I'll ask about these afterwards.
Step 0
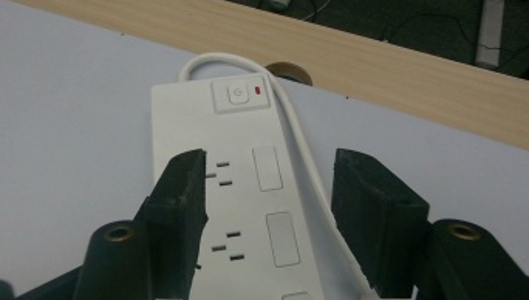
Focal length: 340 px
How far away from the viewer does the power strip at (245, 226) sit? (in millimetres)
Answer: Around 189 mm
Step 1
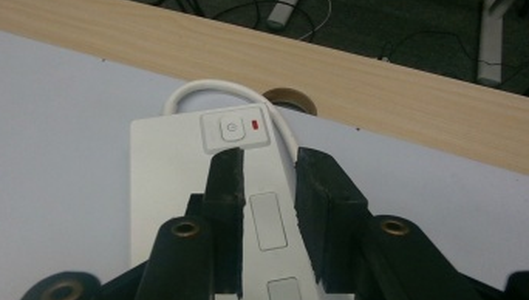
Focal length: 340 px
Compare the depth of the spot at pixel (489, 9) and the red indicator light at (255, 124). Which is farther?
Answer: The spot at pixel (489, 9)
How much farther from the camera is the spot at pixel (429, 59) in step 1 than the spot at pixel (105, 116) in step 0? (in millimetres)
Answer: 982 mm
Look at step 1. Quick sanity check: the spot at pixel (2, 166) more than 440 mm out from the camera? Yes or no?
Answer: No
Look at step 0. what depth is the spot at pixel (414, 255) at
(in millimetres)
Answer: Around 75 mm
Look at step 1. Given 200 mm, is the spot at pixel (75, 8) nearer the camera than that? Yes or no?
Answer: No
